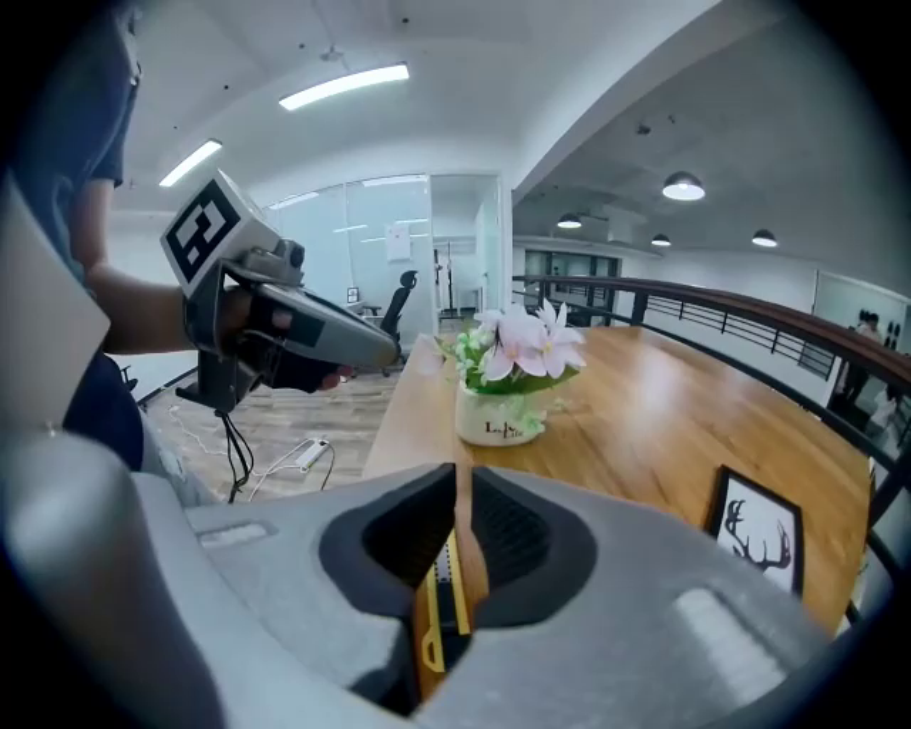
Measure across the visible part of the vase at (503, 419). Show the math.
Physical span ~ 12.2 cm
Edge pixels: (456, 410), (544, 428)
Span in the image = sqrt((544 - 456)**2 + (428 - 410)**2) = 90 px
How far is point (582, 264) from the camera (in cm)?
528.2
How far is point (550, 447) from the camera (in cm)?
26.3
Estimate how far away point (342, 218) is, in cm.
244.4
